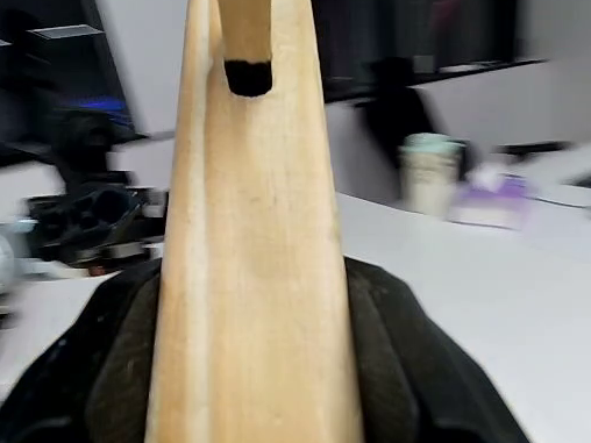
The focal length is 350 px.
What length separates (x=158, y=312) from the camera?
0.072 m

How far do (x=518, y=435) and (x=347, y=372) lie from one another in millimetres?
27

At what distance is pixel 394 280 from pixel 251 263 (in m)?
0.031

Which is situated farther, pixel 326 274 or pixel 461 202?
pixel 461 202

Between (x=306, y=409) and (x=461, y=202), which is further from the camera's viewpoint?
(x=461, y=202)

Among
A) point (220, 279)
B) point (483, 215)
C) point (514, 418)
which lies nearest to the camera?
point (514, 418)

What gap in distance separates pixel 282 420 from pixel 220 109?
7.2cm

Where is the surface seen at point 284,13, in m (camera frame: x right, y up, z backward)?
(-0.004, 0.061, -0.108)

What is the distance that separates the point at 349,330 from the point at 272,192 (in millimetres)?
35

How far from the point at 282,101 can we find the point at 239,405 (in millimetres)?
72

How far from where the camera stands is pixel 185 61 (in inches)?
3.94

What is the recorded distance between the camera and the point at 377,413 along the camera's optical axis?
6.1 centimetres

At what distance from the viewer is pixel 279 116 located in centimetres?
9.2

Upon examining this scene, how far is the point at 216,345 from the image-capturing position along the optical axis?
2.68 inches

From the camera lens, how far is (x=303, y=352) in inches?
2.67

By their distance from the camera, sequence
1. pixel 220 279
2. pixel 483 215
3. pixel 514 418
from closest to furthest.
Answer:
pixel 514 418
pixel 220 279
pixel 483 215

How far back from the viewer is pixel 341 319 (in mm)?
72

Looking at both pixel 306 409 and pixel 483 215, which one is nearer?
pixel 306 409

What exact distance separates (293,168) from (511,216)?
64.0cm

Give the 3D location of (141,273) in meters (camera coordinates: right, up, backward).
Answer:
(-0.034, -0.011, -0.074)

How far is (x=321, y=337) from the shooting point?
6.9 cm

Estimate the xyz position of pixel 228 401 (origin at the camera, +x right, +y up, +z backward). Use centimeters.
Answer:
(-1.3, -3.4, -6.4)

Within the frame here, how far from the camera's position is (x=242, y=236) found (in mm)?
79
